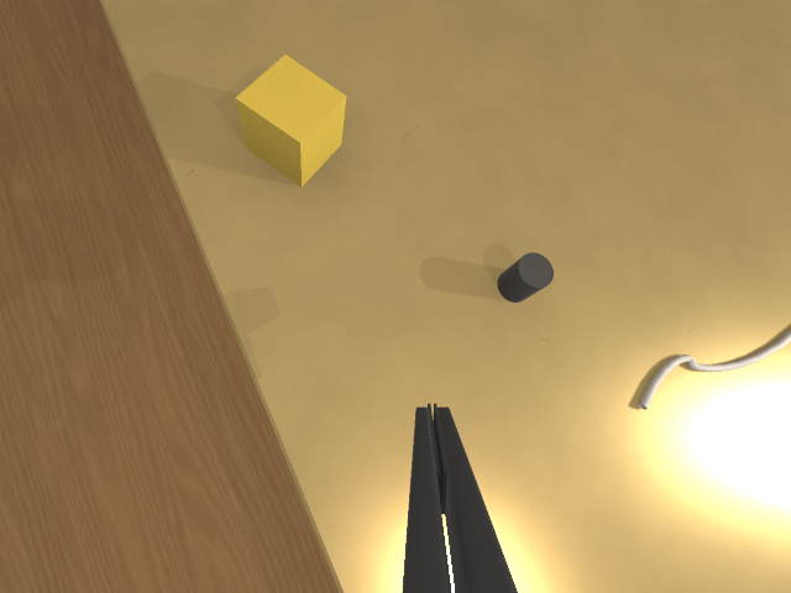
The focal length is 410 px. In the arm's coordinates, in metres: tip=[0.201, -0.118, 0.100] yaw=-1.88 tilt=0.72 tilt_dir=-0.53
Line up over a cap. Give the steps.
Cap: pixel (525, 277)
Going straight down, the gripper lands at: (370, 426)
Gap right in the image: about 0.086 m
Gap up in the image: about 0.082 m
Image right, in the arm's axes = (cos(yaw), sin(yaw)) = (cos(-1.88), sin(-1.88)) = (-0.304, -0.953)
Image up, in the arm's axes = (-sin(yaw), cos(yaw)) = (0.953, -0.304)
Move = gap right * image right + gap up * image up = 0.086 * (-0.304, -0.953) + 0.082 * (0.953, -0.304) = (0.052, -0.107) m
New position = tip + move = (0.201, -0.118) + (0.052, -0.107) = (0.253, -0.225) m
Length of the move = sqrt(0.052^2 + (-0.107)^2) = 0.119 m
Lined up before the move (within 0.02 m)? 0.119 >= 0.02, so no
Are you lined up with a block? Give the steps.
Block: pixel (292, 119)
Going straight down, the gripper lands at: (370, 426)
Gap right in the image: about -0.052 m
Gap up in the image: about 0.160 m
Image right, in the arm's axes = (cos(yaw), sin(yaw)) = (cos(-1.88), sin(-1.88)) = (-0.304, -0.953)
Image up, in the arm's axes = (-sin(yaw), cos(yaw)) = (0.953, -0.304)
Move = gap right * image right + gap up * image up = -0.052 * (-0.304, -0.953) + 0.160 * (0.953, -0.304) = (0.168, 0.001) m
New position = tip + move = (0.201, -0.118) + (0.168, 0.001) = (0.369, -0.117) m
Length of the move = sqrt(0.168^2 + 0.001^2) = 0.168 m
Lined up (within 0.02 m)? 0.168 >= 0.02, so no
